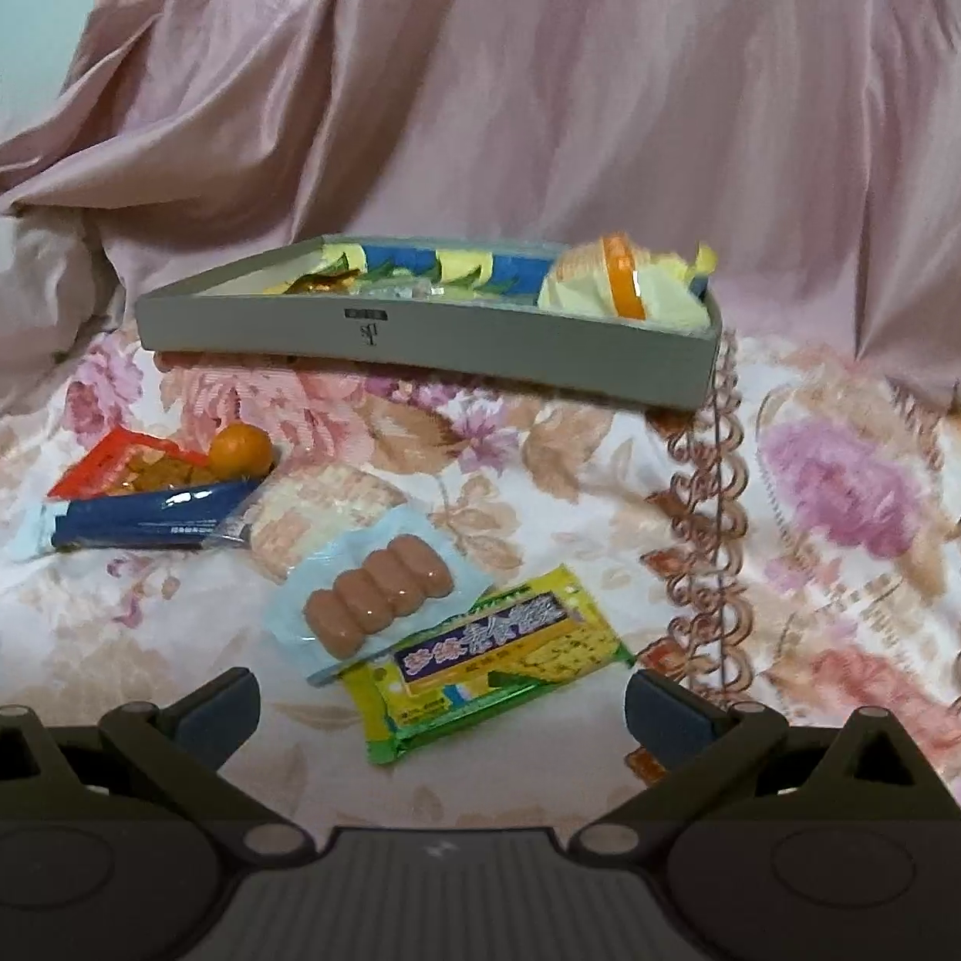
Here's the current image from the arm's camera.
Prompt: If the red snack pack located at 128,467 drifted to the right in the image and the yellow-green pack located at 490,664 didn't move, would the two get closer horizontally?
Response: yes

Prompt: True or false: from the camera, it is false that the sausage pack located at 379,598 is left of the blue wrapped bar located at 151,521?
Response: true

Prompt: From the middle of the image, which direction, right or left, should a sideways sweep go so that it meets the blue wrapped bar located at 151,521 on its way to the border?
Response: left

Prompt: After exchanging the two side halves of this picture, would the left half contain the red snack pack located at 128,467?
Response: no

